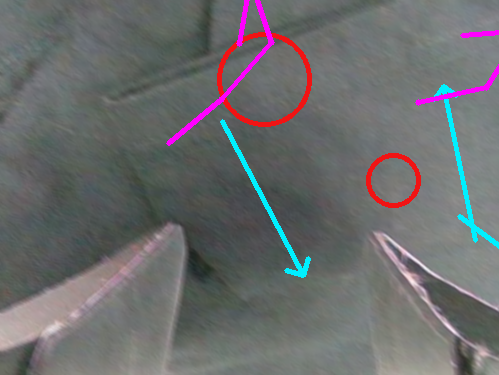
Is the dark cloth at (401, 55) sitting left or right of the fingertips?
Right

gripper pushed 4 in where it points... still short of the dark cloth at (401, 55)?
No

